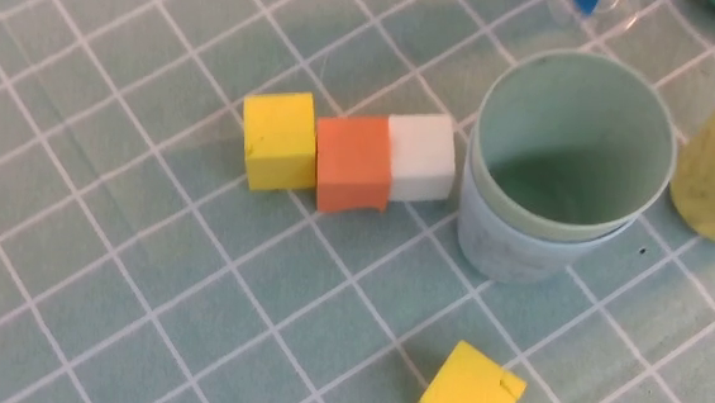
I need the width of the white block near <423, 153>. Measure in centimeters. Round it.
3 centimeters
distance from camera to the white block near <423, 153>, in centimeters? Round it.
38 centimeters
